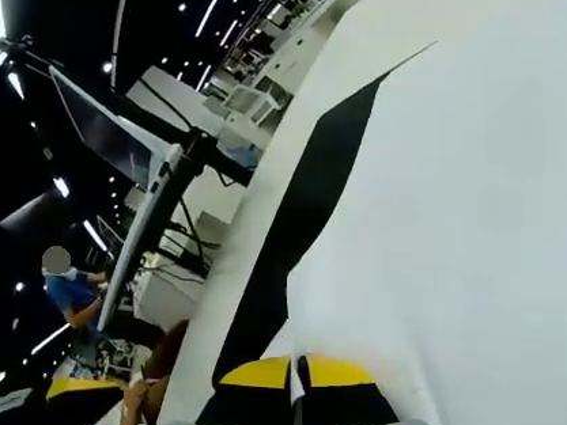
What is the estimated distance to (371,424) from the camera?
0.060 metres

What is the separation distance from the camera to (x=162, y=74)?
423.1cm

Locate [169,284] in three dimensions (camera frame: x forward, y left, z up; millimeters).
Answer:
(1372, 593, -364)

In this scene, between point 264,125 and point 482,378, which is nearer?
point 482,378

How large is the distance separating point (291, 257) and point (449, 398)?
16.1 centimetres

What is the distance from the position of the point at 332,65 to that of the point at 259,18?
18.101ft

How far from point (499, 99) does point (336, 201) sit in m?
0.130

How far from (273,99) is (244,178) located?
8.519 ft

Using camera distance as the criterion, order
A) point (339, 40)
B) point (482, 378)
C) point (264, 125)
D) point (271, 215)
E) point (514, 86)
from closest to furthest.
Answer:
point (482, 378) < point (514, 86) < point (271, 215) < point (339, 40) < point (264, 125)

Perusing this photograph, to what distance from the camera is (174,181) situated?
38.7 centimetres

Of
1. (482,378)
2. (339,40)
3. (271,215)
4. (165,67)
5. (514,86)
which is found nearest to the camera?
(482,378)

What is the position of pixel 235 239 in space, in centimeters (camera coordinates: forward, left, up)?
(37.6, 6.3, -3.6)

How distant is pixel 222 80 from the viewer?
16.198 ft

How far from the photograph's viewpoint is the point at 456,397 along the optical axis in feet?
0.203

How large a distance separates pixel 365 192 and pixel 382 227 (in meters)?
0.038

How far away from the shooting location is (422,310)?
0.095 metres

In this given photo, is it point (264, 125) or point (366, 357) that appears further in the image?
point (264, 125)

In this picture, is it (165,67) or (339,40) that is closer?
(339,40)

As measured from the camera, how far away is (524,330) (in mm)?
55

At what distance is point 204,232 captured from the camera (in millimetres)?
1750

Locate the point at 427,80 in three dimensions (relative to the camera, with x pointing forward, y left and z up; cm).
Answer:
(17.5, -10.3, 9.8)

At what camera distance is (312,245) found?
0.196 m

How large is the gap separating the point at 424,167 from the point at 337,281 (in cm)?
7.7
